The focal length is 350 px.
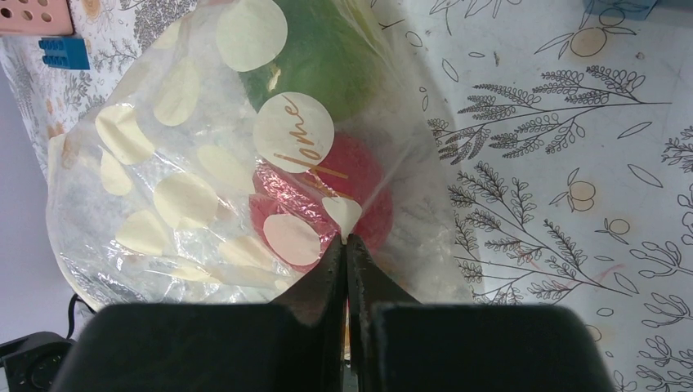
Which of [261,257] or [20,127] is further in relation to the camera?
[20,127]

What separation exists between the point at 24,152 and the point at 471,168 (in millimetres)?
795

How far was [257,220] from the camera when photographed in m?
0.157

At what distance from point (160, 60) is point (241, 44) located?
4.8 cm

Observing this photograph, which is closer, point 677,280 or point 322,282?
point 322,282

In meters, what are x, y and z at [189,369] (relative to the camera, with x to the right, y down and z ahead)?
(-0.014, 0.015, 0.030)

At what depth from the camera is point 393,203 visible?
198 millimetres

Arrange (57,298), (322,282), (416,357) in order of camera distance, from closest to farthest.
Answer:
(416,357) < (322,282) < (57,298)

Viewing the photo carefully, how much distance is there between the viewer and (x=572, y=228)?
15.7 cm

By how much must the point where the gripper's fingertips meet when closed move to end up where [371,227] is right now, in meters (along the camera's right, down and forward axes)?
(0.011, -0.006, 0.014)

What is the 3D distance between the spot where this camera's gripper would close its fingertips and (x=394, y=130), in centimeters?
5.9

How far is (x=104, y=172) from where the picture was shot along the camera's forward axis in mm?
167

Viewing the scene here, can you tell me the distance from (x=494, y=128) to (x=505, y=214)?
42 millimetres

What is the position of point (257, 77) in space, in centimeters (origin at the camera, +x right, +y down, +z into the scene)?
(-3.5, -4.7, 13.6)

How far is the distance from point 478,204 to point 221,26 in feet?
0.464

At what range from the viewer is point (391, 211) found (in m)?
0.185

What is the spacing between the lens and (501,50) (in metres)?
0.154

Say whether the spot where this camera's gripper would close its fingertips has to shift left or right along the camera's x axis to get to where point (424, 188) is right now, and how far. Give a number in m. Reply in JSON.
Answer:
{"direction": "right", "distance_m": 0.041}

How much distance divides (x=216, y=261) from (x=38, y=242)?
2.374 feet

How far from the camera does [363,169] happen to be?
152 mm

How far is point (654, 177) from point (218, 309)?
16.8 cm

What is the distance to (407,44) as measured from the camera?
17.8cm

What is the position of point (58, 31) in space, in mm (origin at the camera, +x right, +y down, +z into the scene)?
(-311, -180, 373)

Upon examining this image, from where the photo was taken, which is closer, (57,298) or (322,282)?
(322,282)

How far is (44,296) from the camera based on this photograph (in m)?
0.670

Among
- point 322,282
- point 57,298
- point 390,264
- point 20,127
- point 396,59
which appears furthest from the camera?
point 57,298

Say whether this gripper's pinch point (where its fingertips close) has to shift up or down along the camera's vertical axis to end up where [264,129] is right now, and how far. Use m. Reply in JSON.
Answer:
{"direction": "up", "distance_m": 0.046}
